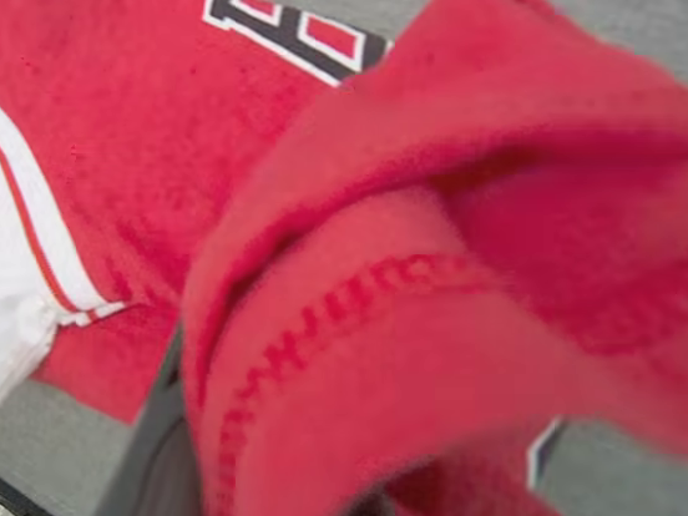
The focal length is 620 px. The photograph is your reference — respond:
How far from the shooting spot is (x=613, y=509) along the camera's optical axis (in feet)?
0.552

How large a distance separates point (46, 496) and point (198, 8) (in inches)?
7.15

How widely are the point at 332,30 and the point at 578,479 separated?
139 millimetres

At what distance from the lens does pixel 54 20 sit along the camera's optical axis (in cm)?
18.9

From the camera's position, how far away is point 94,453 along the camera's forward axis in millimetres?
204

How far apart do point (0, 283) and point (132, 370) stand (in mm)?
57

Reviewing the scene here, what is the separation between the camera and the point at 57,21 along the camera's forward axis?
190 mm

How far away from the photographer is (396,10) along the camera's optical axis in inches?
7.12

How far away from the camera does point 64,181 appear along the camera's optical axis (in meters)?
0.188

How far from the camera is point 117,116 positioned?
187 mm

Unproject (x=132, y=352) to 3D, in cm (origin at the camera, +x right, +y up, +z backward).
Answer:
(-6.7, -3.0, -18.8)

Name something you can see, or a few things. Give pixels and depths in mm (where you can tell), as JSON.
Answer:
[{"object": "pinched red cloth", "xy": [497, 289]}, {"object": "garment", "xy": [36, 66], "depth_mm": 190}]

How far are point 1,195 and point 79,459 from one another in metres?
0.097

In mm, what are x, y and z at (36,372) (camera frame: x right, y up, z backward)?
(-109, -41, -204)

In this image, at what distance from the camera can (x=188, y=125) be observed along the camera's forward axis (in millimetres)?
183
